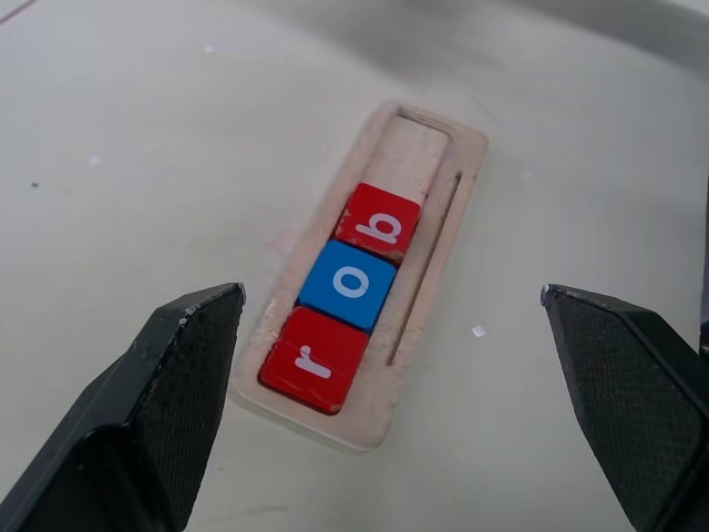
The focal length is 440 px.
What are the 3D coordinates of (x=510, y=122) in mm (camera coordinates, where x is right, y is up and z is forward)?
(87, 81, 243)

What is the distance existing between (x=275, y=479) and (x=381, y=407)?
0.04 m

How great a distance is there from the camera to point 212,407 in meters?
0.08

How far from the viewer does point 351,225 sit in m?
0.19

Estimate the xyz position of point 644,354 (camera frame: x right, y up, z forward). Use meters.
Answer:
(0.045, -0.014, 0.067)

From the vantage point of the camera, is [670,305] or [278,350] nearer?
[278,350]

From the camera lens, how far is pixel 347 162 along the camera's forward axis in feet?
0.70

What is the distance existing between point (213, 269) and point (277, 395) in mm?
60

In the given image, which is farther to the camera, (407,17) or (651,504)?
(407,17)

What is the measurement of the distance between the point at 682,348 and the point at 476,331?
0.12 meters

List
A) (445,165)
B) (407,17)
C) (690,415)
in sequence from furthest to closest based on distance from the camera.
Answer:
(407,17) → (445,165) → (690,415)

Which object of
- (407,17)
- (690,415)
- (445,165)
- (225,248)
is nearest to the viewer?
(690,415)

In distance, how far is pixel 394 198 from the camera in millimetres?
196

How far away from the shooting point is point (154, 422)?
61mm

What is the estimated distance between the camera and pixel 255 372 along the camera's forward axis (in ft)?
0.52

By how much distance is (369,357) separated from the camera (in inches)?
6.61

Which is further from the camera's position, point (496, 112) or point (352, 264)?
point (496, 112)

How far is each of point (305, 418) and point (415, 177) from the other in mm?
125

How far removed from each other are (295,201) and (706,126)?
0.26m

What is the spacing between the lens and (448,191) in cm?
21.1

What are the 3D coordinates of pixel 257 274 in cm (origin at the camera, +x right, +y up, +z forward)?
(-4.1, -0.3, 18.4)

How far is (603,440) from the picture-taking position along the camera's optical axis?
0.08 metres
